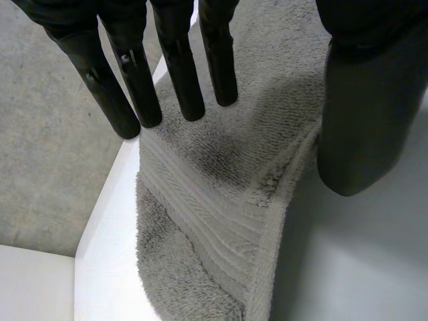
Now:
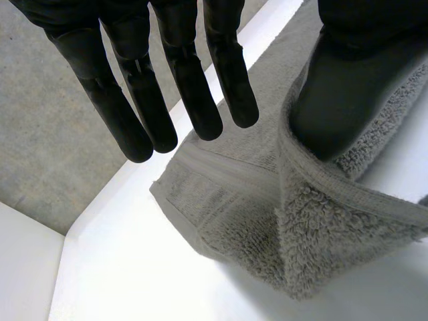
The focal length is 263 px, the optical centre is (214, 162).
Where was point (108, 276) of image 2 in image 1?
[115, 299]
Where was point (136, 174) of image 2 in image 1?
[122, 178]
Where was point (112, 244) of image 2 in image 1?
[113, 261]
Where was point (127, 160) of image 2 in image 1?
[113, 163]
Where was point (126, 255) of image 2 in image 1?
[128, 272]
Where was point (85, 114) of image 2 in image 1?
[52, 129]
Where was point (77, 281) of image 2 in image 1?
[90, 307]
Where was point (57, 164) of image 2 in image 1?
[41, 188]
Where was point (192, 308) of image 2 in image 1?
out of view
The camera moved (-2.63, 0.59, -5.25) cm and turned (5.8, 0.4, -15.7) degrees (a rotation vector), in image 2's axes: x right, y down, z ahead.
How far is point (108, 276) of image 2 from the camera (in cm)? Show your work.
Same point in image 1: (115, 299)
Lens distortion: small
Without the rotation = (115, 299) rotated by (-5.8, -0.4, 15.7) degrees = (68, 300)
Parallax in x = 68 - 108 = -40 px
Pixels from centre = 68 - 214 = -146 px
Depth = (focal length × move right - pixels from centre × move ahead) / parallax = (263 × (-2.63) - (-146) × (-5.25)) / (-40) = (-691.69 - 766.5) / (-40) = -1458.19 / (-40) = 36.5 cm
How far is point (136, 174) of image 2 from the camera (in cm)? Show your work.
Same point in image 1: (122, 178)
Lens distortion: small
Without the rotation = (122, 178) rotated by (-5.8, -0.4, 15.7) degrees = (115, 179)
Parallax in x = 115 - 136 = -21 px
Pixels from centre = 115 - 214 = -99 px
Depth = (focal length × move right - pixels from centre × move ahead) / parallax = (263 × (-2.63) - (-99) × (-5.25)) / (-21) = (-691.69 - 519.75) / (-21) = -1211.44 / (-21) = 57.7 cm
